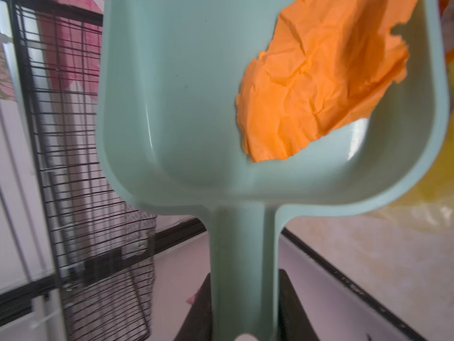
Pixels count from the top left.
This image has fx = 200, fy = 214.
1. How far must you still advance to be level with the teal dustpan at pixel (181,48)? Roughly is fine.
Approximately 0.08 meters
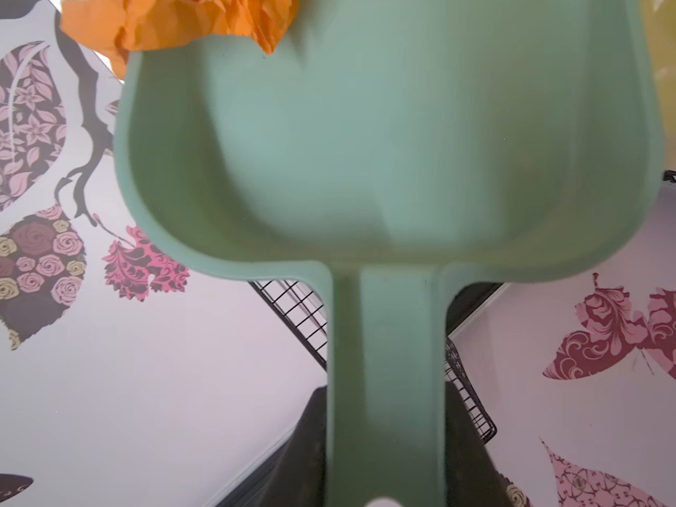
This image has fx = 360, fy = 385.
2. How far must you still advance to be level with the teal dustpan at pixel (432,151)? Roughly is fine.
Approximately 0.05 meters
